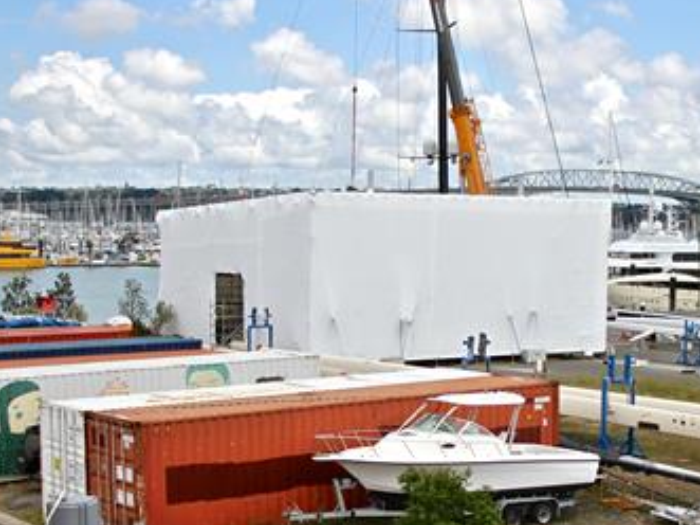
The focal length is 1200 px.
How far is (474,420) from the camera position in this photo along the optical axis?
23431 mm

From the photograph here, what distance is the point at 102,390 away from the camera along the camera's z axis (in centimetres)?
2747

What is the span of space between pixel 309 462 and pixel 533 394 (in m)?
5.55

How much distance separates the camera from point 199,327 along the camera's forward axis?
158 ft

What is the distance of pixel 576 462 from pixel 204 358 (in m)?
10.7

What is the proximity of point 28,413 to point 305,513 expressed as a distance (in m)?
8.14

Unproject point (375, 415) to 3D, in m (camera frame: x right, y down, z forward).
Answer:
(0.51, 3.03, 23.47)

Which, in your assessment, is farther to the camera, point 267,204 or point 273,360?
point 267,204

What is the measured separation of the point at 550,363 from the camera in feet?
150

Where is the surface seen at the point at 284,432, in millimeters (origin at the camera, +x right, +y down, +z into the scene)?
(-1182, 3132, 22017)

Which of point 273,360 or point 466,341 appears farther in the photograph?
point 466,341

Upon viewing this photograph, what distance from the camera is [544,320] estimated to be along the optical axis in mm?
44877

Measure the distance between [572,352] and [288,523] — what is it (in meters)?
26.0

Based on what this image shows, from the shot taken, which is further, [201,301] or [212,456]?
[201,301]

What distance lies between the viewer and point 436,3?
48.5 m

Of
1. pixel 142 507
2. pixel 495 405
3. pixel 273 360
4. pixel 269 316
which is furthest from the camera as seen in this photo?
pixel 269 316

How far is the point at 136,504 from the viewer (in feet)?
67.4

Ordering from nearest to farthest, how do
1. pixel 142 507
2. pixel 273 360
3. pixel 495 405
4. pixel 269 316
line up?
pixel 142 507
pixel 495 405
pixel 273 360
pixel 269 316

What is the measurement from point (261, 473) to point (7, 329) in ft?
85.1

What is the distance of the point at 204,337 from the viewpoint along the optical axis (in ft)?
156

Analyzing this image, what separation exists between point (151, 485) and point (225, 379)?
9.01 m

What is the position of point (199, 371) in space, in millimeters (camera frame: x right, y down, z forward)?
(-3533, 2623, 28954)

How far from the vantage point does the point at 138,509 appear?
806 inches
